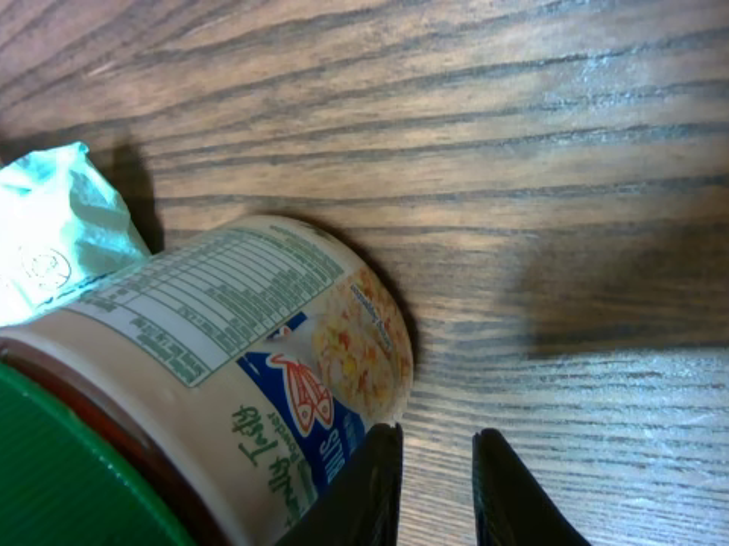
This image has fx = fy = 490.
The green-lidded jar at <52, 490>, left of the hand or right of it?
left

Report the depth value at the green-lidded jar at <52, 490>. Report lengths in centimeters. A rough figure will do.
~6 cm

